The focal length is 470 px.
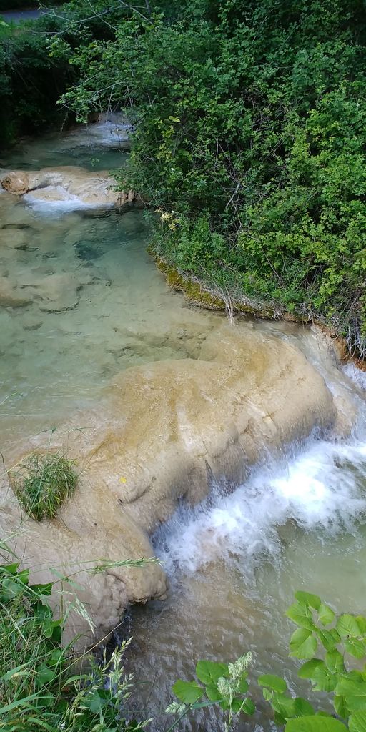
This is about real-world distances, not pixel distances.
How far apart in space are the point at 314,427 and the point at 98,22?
9.33 m

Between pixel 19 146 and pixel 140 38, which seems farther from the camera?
pixel 19 146

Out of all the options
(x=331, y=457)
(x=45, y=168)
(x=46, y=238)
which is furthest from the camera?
(x=45, y=168)

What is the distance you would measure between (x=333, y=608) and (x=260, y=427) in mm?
1653

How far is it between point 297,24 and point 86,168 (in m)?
5.84

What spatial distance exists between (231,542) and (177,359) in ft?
6.76

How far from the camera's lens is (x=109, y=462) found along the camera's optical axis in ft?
12.9

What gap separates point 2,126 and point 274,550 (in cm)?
1201

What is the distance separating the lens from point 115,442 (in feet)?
13.6

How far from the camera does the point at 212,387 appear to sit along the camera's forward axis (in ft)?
15.8

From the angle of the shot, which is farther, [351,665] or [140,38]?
[140,38]

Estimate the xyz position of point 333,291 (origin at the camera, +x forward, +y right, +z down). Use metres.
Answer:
(5.61, 1.79, -0.89)

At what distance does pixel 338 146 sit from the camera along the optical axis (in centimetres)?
566

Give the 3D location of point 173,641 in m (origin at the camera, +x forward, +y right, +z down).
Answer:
(3.34, -0.07, 1.95)

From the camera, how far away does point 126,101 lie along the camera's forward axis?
6535 millimetres

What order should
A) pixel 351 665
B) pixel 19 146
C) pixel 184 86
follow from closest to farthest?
pixel 351 665 < pixel 184 86 < pixel 19 146

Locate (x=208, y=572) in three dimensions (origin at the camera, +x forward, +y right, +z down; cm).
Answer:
(381, 20, 166)

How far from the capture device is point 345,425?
16.7 ft

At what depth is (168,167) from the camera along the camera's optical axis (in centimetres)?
630

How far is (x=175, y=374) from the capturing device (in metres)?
4.96

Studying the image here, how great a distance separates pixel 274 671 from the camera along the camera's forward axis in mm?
3207

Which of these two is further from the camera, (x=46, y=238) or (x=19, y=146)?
(x=19, y=146)

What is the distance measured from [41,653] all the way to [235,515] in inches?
97.4
